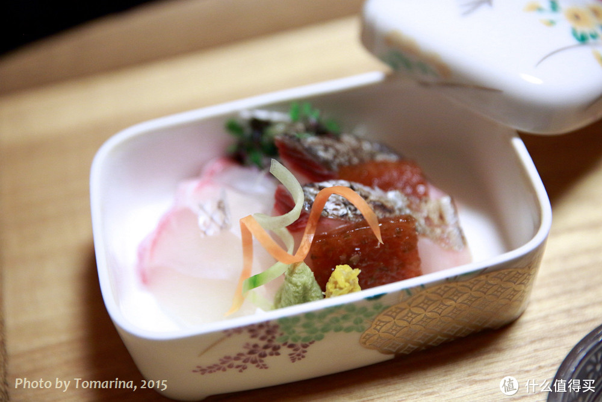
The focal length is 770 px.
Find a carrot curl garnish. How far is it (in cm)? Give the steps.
Pixel: (306, 239)
Opposite edges: (226, 314), (356, 192)
Span in the image = √((356 − 226)² + (314 − 192)²) = 178 px
Actual span ≈ 4.7 cm
Distance from the camera = focal length × actual span / span in the image = 770 × 4.7 / 178 = 20.3 cm
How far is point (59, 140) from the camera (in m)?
0.278
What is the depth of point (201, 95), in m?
0.288
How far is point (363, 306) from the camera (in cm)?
18.9
